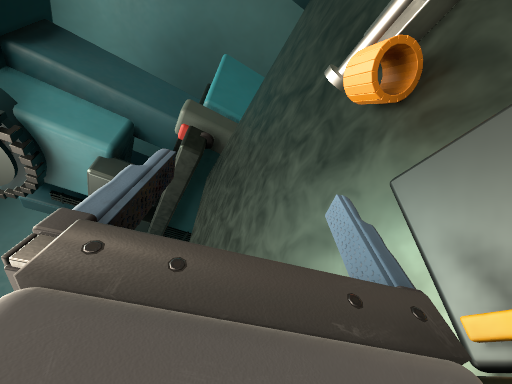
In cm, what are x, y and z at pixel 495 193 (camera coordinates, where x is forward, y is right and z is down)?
(14.4, 15.7, 0.1)

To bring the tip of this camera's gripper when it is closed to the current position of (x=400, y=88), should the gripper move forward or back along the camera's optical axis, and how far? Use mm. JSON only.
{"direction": "forward", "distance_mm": 100}

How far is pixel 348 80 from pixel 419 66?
7.1 centimetres

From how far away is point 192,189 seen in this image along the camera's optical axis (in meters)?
2.02

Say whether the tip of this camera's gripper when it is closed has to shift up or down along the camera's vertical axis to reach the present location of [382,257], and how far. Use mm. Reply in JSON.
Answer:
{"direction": "down", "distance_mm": 35}

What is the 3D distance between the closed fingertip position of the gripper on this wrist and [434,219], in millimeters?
141

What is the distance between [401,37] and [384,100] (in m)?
0.06

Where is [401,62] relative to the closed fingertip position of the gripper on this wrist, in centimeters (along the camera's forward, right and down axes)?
(10.0, 16.7, -14.4)

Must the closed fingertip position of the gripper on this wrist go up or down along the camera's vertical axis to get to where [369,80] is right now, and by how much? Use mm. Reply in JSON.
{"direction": "up", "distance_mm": 114}

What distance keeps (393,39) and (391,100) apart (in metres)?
0.06

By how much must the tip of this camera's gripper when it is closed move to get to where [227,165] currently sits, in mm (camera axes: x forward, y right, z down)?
(878, -133, -120)

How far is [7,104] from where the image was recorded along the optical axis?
1256 mm

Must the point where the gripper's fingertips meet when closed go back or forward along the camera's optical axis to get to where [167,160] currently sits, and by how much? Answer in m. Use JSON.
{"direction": "back", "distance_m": 0.024}

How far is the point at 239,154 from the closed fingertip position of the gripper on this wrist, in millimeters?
758

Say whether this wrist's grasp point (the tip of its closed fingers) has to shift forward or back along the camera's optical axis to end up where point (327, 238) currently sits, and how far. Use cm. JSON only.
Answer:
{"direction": "forward", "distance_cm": 13.0}

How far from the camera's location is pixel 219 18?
291.8cm

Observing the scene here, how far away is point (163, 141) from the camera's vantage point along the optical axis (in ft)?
5.88

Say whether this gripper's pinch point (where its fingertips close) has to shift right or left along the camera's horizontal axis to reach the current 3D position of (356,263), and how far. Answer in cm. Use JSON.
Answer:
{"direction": "right", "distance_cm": 5.2}

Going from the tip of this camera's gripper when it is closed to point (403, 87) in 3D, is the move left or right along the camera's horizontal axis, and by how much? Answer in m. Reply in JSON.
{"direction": "right", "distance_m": 0.167}

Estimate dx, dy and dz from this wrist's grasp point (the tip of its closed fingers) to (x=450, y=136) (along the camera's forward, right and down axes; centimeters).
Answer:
(4.1, 17.1, -4.5)
